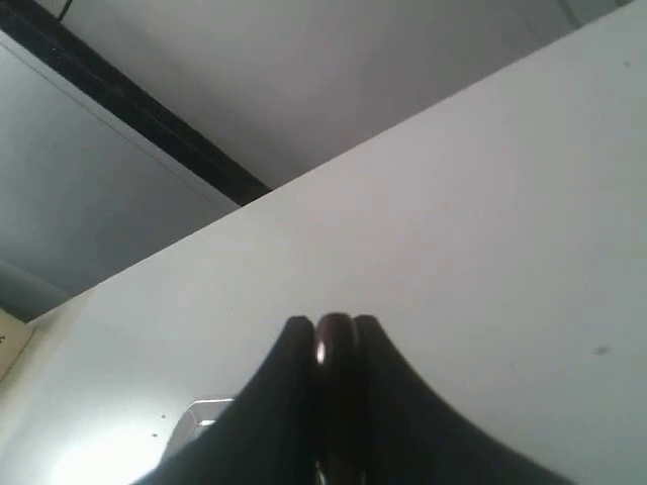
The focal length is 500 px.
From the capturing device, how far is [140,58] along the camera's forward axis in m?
1.077

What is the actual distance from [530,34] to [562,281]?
0.689 m

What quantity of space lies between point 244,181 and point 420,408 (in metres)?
1.243

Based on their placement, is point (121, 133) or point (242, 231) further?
point (121, 133)

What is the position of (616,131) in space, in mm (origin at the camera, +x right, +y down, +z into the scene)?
(162, -49, 277)

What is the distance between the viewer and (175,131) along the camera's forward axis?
1.197 m

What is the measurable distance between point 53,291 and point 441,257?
7.469ft

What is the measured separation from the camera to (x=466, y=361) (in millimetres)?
260

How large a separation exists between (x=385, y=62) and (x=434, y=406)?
2.974 feet

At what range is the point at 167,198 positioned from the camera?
1.321m

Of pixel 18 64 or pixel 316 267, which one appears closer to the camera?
pixel 316 267

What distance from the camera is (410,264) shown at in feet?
1.108

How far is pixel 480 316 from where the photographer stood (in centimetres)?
27.0

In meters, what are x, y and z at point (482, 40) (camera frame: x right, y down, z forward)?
(0.268, -0.301, 0.838)

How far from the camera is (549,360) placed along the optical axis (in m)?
0.227

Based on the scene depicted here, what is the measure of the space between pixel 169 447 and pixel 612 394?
351 millimetres

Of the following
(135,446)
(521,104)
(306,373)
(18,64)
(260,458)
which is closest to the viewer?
(260,458)

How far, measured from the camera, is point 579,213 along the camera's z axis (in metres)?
0.262

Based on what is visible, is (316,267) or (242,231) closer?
(316,267)

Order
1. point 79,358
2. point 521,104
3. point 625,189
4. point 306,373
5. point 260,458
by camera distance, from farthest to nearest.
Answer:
point 79,358 → point 521,104 → point 625,189 → point 306,373 → point 260,458

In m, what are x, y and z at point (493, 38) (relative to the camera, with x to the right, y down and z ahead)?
(0.284, -0.302, 0.831)

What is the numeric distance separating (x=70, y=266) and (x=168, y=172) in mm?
937

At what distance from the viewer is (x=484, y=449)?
6.4 cm
